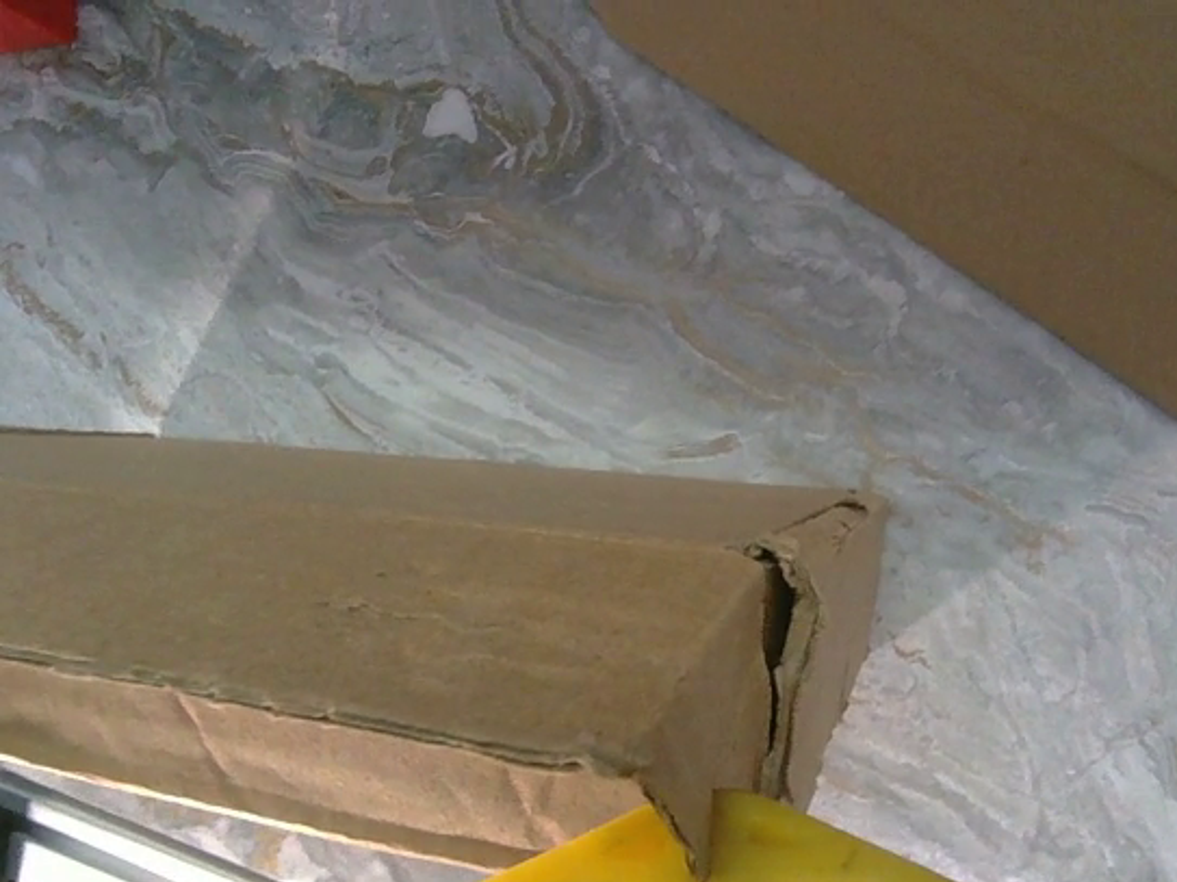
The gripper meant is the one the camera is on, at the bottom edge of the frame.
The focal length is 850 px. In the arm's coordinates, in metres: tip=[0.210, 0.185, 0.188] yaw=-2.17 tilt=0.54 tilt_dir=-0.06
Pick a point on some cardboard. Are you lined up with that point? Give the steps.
Cardboard: pixel (425, 655)
Spot straight below the gripper: (868, 640)
Offset right in the image ≈ -0.025 m
Offset up in the image ≈ 0.022 m
Image right, in the arm's axes = (cos(yaw), sin(yaw)) = (cos(-2.17), sin(-2.17)) = (-0.564, -0.826)
Image up, in the arm's axes = (-sin(yaw), cos(yaw)) = (0.826, -0.564)
Move = offset right · image right + offset up · image up = -0.025 · (-0.564, -0.826) + 0.022 · (0.826, -0.564) = (0.032, 0.008) m
Target = tip + move = (0.210, 0.185) + (0.032, 0.008) = (0.242, 0.193) m
Distance to move = √(0.032² + 0.008²) = 0.033 m
Lined up (within 0.02 m)? 0.033 ≥ 0.02, so no
